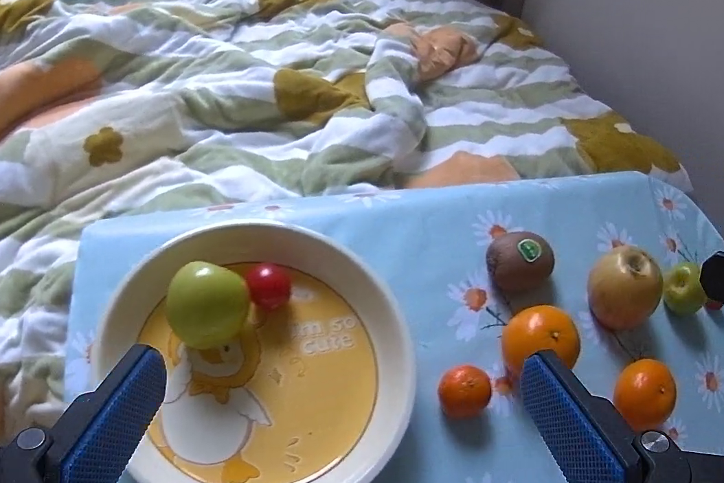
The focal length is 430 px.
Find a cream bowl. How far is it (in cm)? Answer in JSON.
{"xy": [397, 331], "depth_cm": 26.0}
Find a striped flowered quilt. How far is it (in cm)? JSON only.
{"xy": [156, 111], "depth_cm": 61.7}
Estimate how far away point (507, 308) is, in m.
0.318
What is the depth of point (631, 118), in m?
0.928
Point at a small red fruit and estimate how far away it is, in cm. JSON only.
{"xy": [268, 286], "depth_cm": 27.1}
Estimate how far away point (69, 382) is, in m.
0.233
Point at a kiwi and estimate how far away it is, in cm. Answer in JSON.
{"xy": [521, 262], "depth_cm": 30.6}
